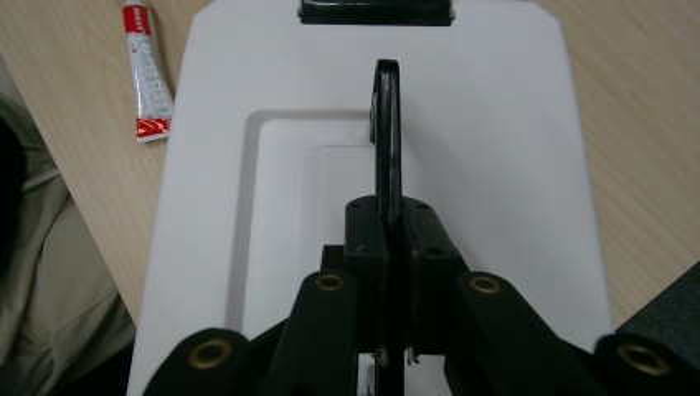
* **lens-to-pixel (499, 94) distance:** 15.1 cm.
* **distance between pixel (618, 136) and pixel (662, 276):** 11.4 cm.
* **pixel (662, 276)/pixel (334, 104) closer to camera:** Pixel (334, 104).
